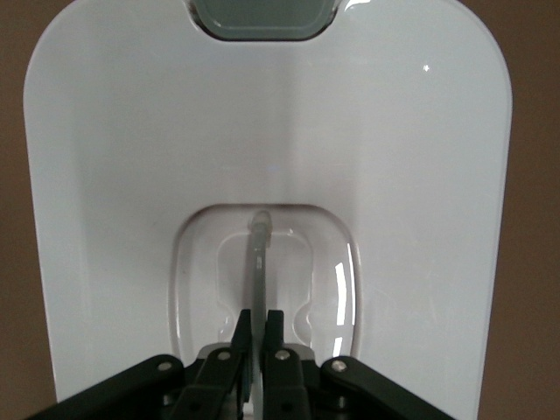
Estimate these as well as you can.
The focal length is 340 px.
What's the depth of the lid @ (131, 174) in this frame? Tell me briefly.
About 17cm from the camera.
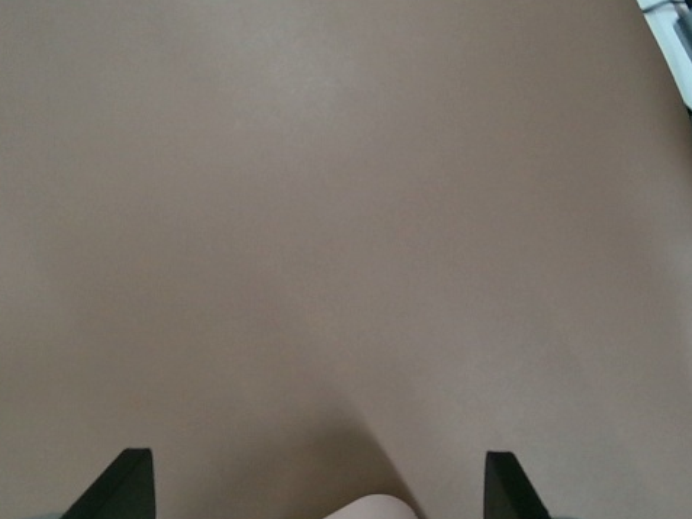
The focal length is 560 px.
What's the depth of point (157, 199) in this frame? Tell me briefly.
About 58cm from the camera.
